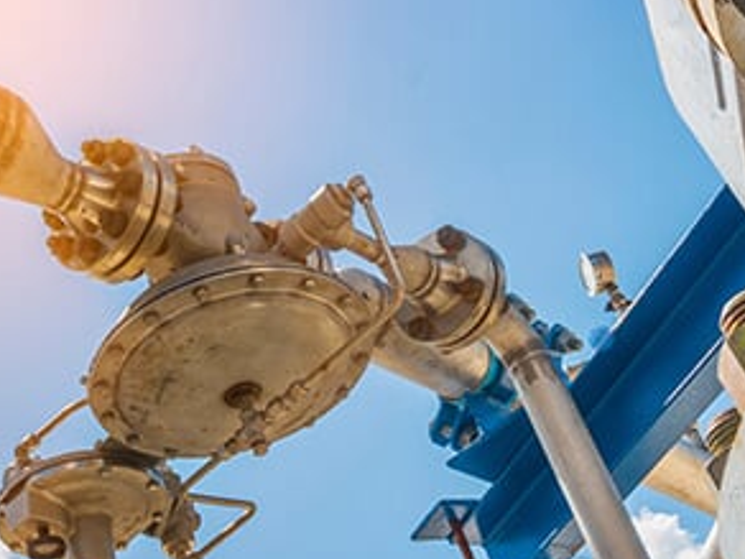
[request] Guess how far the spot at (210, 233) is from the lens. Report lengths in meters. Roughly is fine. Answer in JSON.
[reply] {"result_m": 1.9}
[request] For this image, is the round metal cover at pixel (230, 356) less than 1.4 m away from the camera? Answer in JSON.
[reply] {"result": false}
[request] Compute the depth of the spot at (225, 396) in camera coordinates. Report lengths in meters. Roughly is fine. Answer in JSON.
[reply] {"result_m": 2.0}
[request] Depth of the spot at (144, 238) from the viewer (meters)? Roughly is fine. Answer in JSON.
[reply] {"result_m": 1.9}
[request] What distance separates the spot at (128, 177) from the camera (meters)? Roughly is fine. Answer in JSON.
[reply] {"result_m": 1.9}
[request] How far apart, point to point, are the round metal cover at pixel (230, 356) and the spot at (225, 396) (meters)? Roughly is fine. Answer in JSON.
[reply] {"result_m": 0.1}
